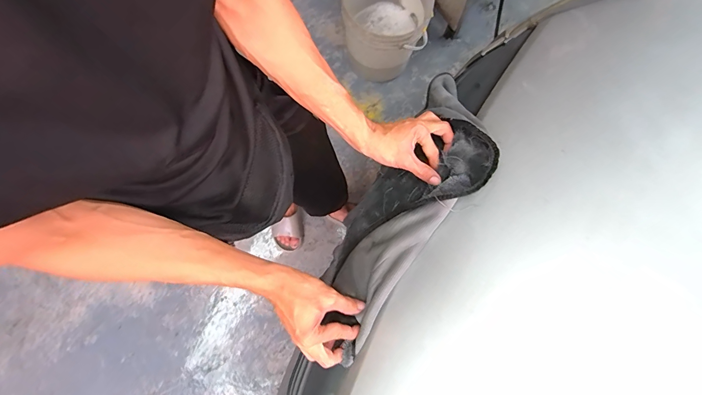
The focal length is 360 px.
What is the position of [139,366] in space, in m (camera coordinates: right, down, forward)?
(-0.799, 0.636, 1.347)

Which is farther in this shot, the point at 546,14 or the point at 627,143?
the point at 546,14

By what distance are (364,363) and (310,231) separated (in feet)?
3.170

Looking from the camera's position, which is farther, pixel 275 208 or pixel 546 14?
pixel 546 14

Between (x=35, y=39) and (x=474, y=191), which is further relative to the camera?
(x=474, y=191)

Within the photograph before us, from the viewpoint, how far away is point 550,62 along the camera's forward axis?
0.561 m

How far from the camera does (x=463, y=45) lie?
60.47 inches

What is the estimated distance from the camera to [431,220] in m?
0.491

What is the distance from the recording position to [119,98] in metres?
0.253

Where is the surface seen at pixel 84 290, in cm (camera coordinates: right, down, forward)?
(-106.1, 36.8, 142.1)

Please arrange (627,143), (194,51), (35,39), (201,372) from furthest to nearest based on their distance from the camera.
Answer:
(201,372) > (627,143) > (194,51) > (35,39)

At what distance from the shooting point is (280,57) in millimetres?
415

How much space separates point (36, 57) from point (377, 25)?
1.384 m

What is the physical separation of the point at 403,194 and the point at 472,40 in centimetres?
134.9

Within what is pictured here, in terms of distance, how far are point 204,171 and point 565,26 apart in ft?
2.009

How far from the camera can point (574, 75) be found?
0.543 m

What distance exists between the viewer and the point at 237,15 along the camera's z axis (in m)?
0.376

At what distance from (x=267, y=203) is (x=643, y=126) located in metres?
0.512

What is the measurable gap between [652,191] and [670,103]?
0.133 meters

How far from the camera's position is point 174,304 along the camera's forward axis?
1.383 meters

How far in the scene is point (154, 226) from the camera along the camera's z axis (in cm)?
39.9

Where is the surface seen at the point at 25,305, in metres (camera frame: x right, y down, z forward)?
(-1.268, 0.420, 1.393)

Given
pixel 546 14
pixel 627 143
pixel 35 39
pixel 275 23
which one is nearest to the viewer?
pixel 35 39
